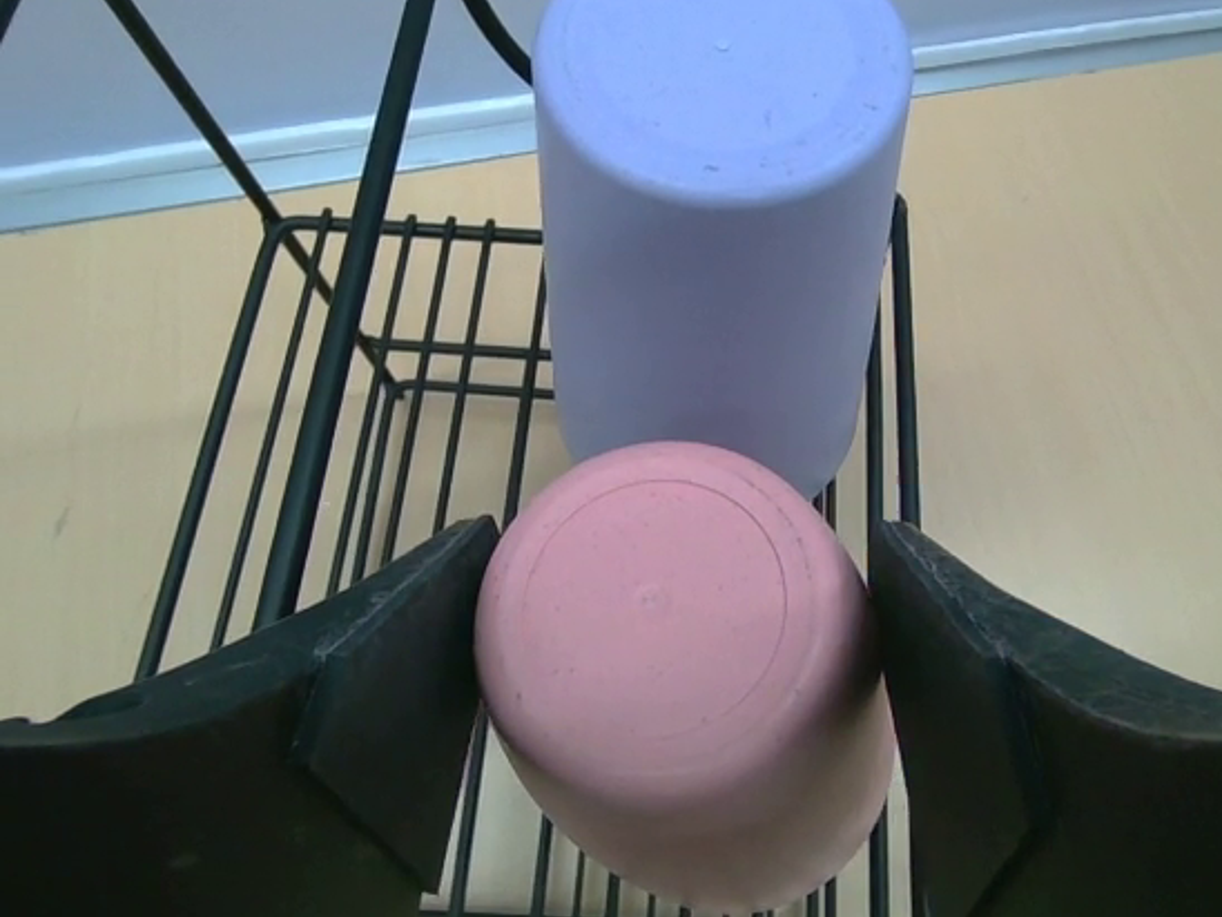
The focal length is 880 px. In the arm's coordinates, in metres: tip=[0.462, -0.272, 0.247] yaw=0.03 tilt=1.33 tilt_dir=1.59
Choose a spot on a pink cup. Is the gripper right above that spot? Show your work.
Pink cup: at (681, 681)
Where the gripper would land: (685, 538)
Error right in the image: about -0.001 m
Error up in the image: about -0.029 m
Image right, in the arm's axes = (cos(yaw), sin(yaw)) = (cos(0.03), sin(0.03)) = (1.000, 0.030)
Image up, in the arm's axes = (-sin(yaw), cos(yaw)) = (-0.030, 1.000)
Move = error right * image right + error up * image up = -0.001 * (1.000, 0.030) + (-0.029) * (-0.030, 1.000) = (0.000, -0.029) m
New position = tip + move = (0.462, -0.272) + (0.000, -0.029) = (0.462, -0.301) m
Length of the move = sqrt(0.000^2 + (-0.029)^2) = 0.029 m
Lined up (within 0.02 m)? 0.029 >= 0.02, so no
